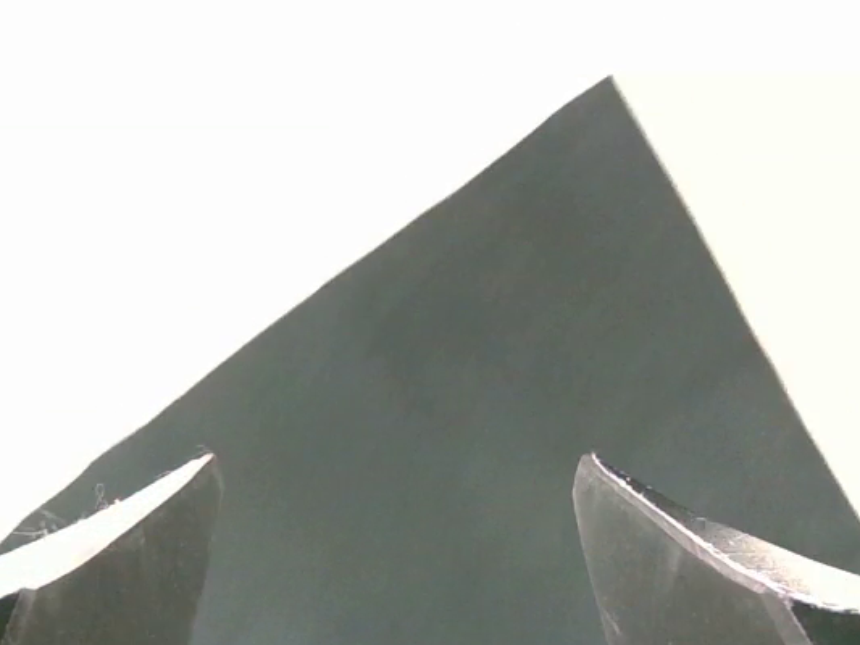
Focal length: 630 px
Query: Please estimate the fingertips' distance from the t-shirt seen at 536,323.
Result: roughly 8.3 cm
